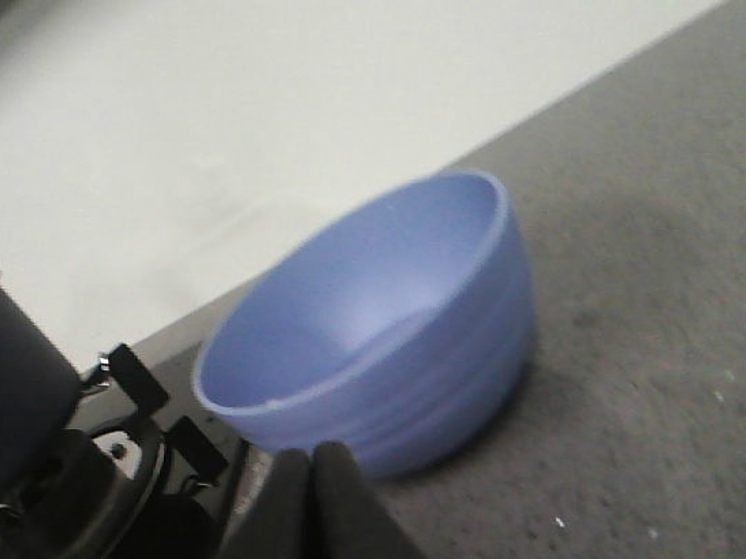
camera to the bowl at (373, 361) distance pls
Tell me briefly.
202 mm or so.
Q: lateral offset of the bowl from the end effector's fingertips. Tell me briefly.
Approximately 19 mm right.
